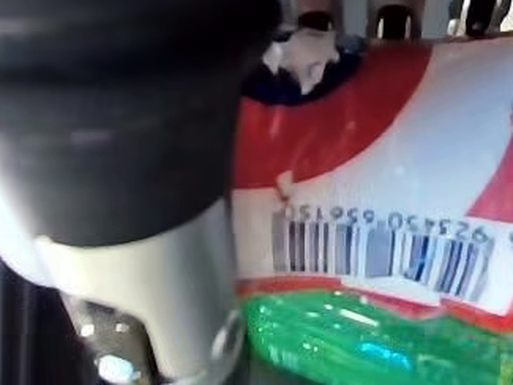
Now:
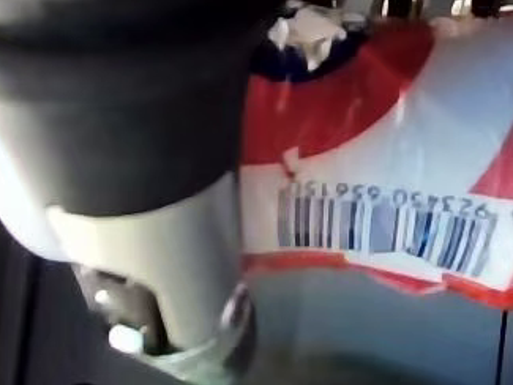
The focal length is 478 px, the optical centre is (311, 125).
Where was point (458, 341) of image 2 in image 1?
out of view
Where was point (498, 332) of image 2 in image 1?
out of view
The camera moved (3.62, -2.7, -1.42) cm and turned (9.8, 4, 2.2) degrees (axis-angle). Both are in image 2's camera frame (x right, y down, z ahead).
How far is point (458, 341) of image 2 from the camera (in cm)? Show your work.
In image 1: out of view, so can't triangulate
Depth by eye: about 25.1 cm
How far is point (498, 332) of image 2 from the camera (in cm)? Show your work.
In image 1: out of view, so can't triangulate
Depth by eye: about 24.4 cm
